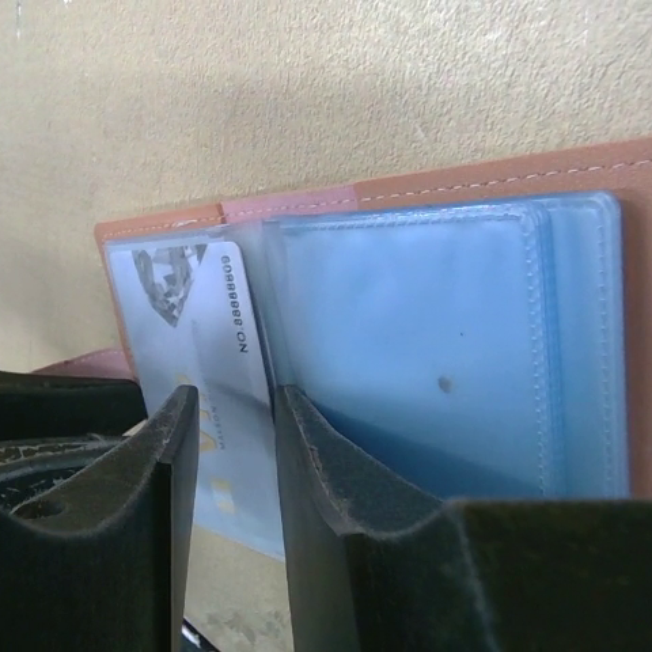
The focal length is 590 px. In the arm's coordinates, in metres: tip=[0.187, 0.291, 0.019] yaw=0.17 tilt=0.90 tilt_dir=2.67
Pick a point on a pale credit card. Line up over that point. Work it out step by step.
Pale credit card: at (178, 277)
Spot straight below the gripper: (252, 388)
Gap right in the picture ≈ -0.026 m
Gap up in the picture ≈ 0.025 m
Picture right, in the arm's axes = (cos(yaw), sin(yaw)) = (cos(0.17), sin(0.17)) = (0.986, 0.169)
Picture up, in the arm's axes = (-sin(yaw), cos(yaw)) = (-0.169, 0.986)
Move = gap right × picture right + gap up × picture up = -0.026 × (0.986, 0.169) + 0.025 × (-0.169, 0.986) = (-0.030, 0.020) m
New position = tip + move = (0.187, 0.291) + (-0.030, 0.020) = (0.157, 0.311) m
Length of the move = √((-0.030)² + 0.020²) = 0.036 m
Lined up to begin with (within 0.02 m)? 0.036 ≥ 0.02, so no
